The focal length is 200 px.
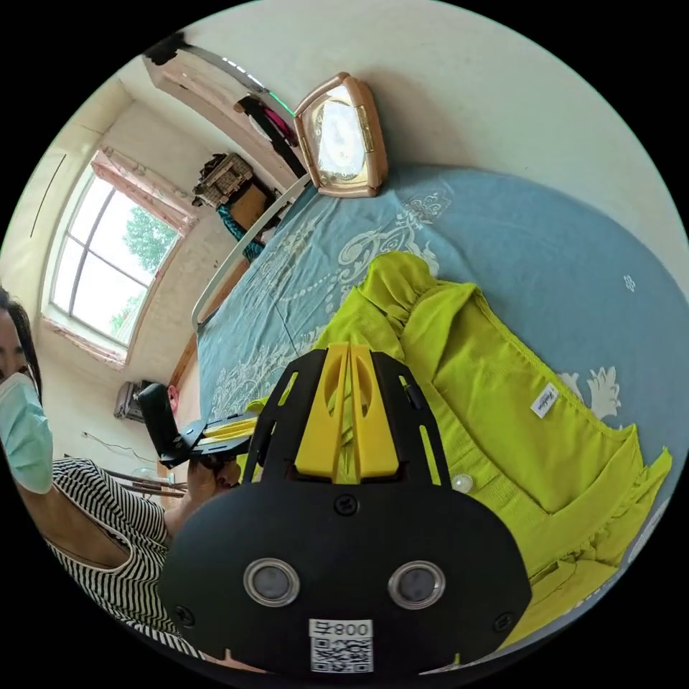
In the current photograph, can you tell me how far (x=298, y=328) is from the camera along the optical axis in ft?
1.44

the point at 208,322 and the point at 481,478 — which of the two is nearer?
the point at 481,478

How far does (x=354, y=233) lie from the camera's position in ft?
1.51

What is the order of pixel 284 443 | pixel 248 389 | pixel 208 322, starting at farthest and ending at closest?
1. pixel 208 322
2. pixel 248 389
3. pixel 284 443

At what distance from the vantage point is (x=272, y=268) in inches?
26.19

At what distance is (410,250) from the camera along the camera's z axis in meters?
0.34

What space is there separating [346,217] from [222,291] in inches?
110.45

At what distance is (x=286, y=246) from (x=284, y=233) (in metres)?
0.13

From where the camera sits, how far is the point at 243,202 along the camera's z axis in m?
1.63

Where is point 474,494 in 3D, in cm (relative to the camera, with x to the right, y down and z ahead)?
(13.7, 15.4, 16.1)

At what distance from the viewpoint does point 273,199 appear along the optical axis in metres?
1.79

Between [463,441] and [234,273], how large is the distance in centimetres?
317.0

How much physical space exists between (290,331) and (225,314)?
0.52 metres

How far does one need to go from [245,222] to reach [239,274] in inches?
36.18

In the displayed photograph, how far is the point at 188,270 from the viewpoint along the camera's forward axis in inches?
82.02

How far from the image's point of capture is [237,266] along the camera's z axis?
2492 millimetres

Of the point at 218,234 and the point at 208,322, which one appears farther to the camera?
the point at 218,234

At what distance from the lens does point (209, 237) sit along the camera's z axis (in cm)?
202.0

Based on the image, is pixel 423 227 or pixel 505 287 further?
pixel 423 227

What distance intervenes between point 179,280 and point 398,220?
3.02 metres

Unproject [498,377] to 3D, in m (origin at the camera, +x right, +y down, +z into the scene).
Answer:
(0.169, 0.029, 0.189)

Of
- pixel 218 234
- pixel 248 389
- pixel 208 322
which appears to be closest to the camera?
pixel 248 389

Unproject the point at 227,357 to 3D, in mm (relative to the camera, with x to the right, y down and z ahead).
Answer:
(-402, 20, 603)
